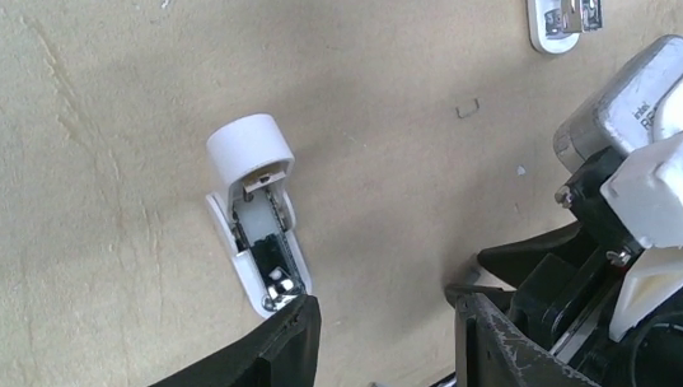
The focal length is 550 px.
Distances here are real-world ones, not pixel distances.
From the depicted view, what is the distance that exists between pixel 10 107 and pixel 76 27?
0.113 feet

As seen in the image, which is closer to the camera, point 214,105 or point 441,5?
point 214,105

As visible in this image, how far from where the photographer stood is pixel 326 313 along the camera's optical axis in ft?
0.854

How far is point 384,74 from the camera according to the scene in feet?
0.819

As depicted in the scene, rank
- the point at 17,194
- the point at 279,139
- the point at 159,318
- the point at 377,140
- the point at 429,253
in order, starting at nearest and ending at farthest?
the point at 279,139
the point at 17,194
the point at 159,318
the point at 377,140
the point at 429,253

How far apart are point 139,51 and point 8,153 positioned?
5.5 cm

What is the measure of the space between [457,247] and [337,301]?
7.0cm

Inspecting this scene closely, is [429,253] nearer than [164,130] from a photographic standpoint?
No

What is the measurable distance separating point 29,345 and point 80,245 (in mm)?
41

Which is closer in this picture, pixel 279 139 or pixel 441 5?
pixel 279 139

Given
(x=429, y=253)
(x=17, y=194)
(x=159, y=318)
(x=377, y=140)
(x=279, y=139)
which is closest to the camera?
(x=279, y=139)

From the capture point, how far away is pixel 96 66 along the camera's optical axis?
0.679 feet

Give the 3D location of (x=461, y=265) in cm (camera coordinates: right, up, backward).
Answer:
(6.5, -3.9, -28.7)

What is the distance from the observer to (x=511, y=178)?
0.950ft

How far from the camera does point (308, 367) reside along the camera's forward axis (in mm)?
127

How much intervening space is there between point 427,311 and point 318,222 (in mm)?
81

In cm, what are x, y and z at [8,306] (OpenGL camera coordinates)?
(-11.7, -4.0, -21.0)

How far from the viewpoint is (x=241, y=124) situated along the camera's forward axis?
0.541 ft

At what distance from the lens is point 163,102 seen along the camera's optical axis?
217 millimetres

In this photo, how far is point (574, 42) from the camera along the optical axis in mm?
277

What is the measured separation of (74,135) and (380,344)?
16.4 cm

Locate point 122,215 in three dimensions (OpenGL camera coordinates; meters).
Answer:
(-0.081, -0.009, -0.219)

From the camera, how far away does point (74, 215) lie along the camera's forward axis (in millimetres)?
213
